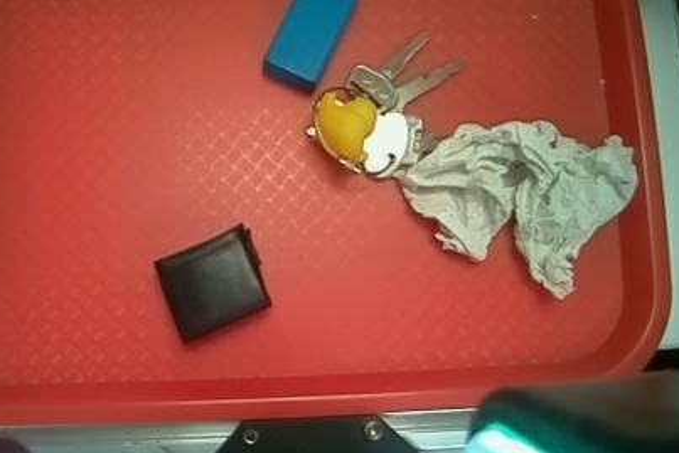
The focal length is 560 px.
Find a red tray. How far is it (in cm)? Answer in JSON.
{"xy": [12, 369], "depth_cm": 28.1}
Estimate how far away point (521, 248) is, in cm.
27.7
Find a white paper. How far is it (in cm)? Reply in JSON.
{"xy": [526, 192], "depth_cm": 26.9}
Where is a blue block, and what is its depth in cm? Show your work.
Position in the image: (314, 27)
Edges: (287, 15), (340, 42)
Span in the image = sqrt((340 - 287)^2 + (42 - 15)^2) = 59 px
Actual span ≈ 3.0 cm
Distance from the camera = focal length * actual span / span in the image = 560 * 3.0 / 59 = 28.5 cm
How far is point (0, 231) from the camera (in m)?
0.285
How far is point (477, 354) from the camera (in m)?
0.283
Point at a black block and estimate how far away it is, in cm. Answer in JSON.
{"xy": [211, 285], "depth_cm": 26.6}
